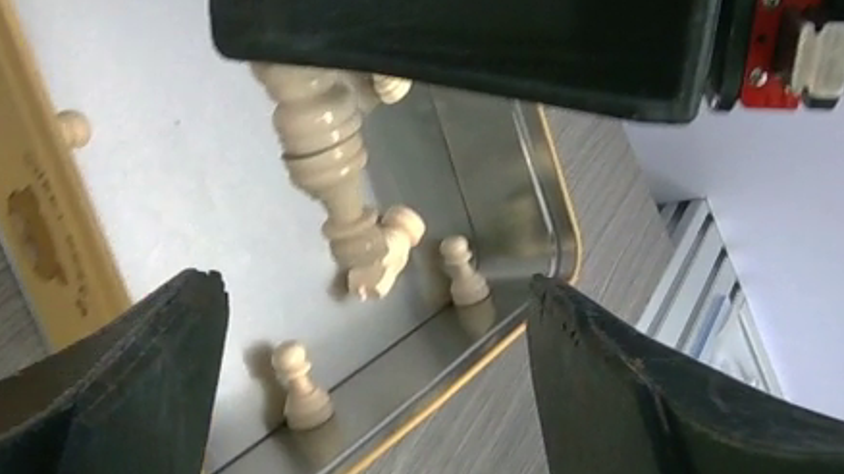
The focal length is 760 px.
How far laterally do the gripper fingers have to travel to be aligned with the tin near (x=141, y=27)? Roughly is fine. From here, 7cm left.
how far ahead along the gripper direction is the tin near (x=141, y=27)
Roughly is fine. Looks like 11cm.
